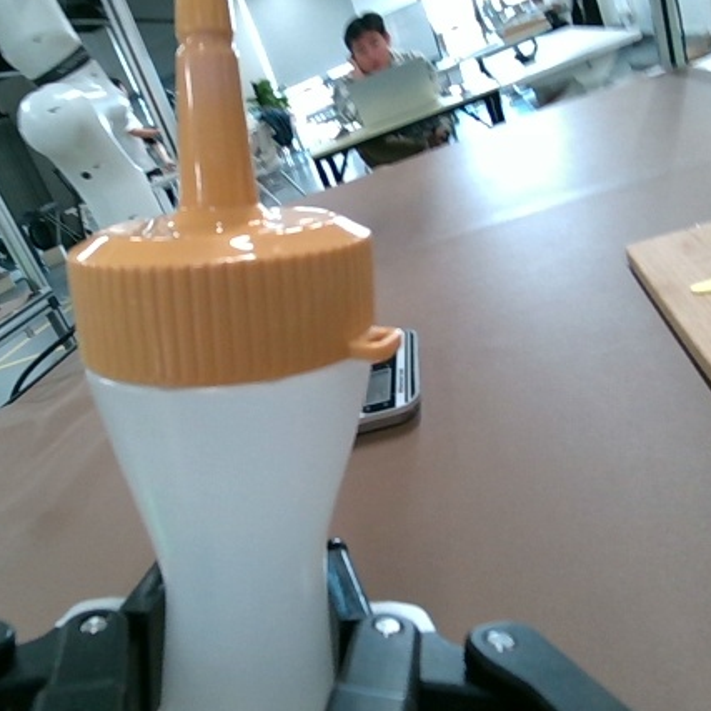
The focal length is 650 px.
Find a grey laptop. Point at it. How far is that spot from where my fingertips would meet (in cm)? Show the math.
Where the fingertips would meet: at (261, 575), depth: about 16.4 cm
Grey laptop: at (405, 89), depth: about 253.1 cm
Ahead = object depth - fingertip depth = 253.1 - 16.4 = 236.7 cm
Right of the fingertips: about 40.9 cm
Down from the fingertips: about -105.3 cm
Straight-line distance = sqrt(ahead^2 + right^2 + down^2) = sqrt(236.7^2 + 40.9^2 + (-105.3)^2) = 262.3 cm
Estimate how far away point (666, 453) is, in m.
0.364
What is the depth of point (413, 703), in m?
0.092
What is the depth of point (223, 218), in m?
0.100
